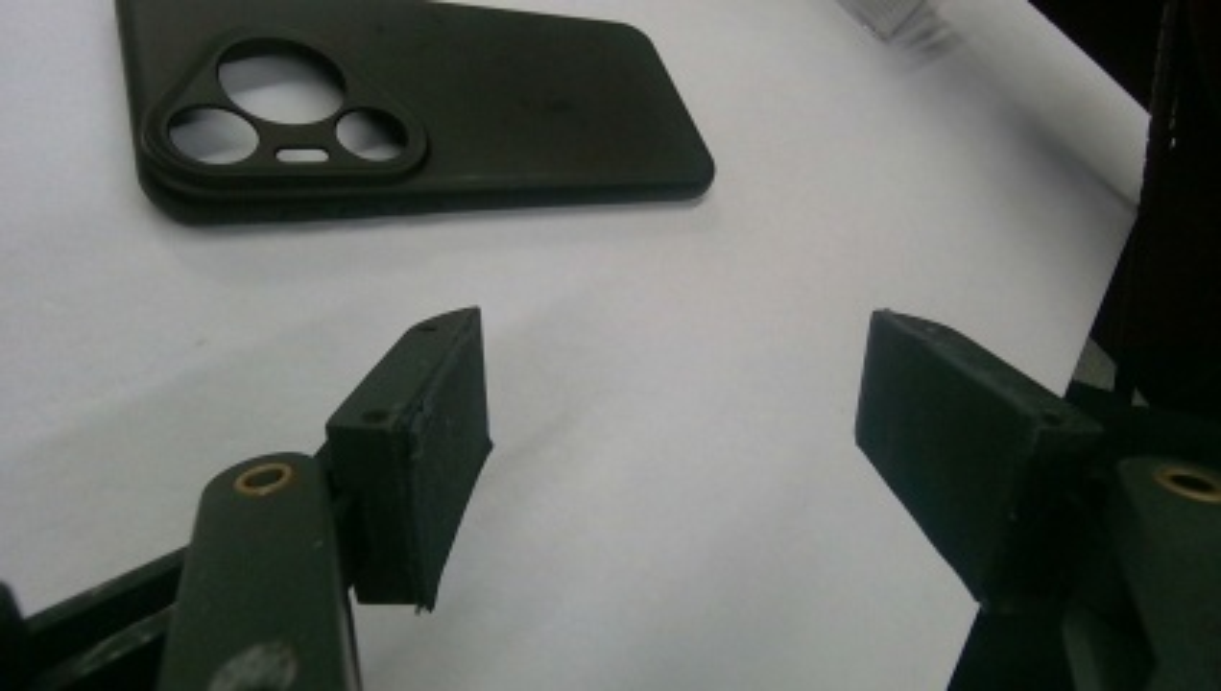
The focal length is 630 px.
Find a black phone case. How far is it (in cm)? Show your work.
Pixel: (531, 102)
Edges: (131, 112), (686, 112)
Span in pixels = 686 - 131 = 555 px
Actual span: about 16.1 cm
Depth = focal length * actual span / span in pixels = 630 * 16.1 / 555 = 18.3 cm
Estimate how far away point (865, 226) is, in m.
0.255
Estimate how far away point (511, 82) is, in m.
0.195
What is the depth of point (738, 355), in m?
0.195
